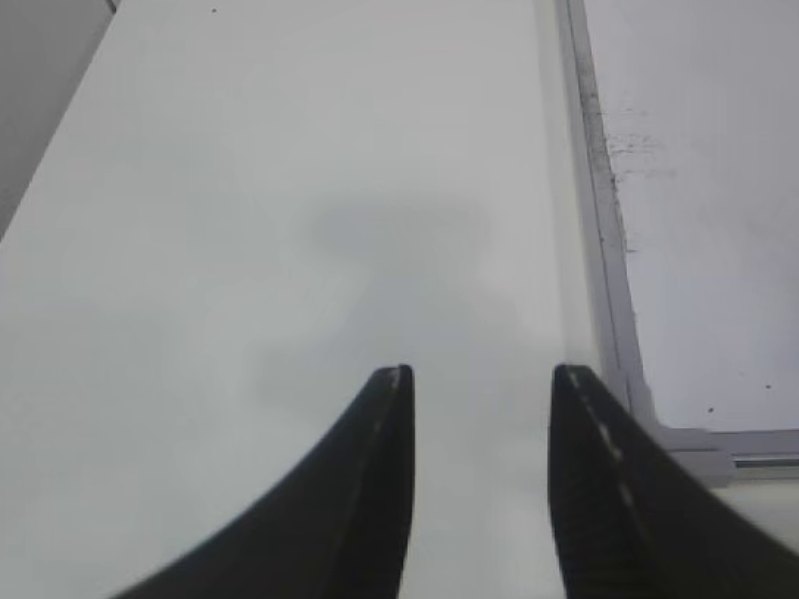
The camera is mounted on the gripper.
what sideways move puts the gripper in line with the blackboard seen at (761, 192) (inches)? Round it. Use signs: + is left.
-6
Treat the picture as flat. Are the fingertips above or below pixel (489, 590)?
above
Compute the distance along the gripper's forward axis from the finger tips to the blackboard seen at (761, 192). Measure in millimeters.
262
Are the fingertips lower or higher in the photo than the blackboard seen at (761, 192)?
lower
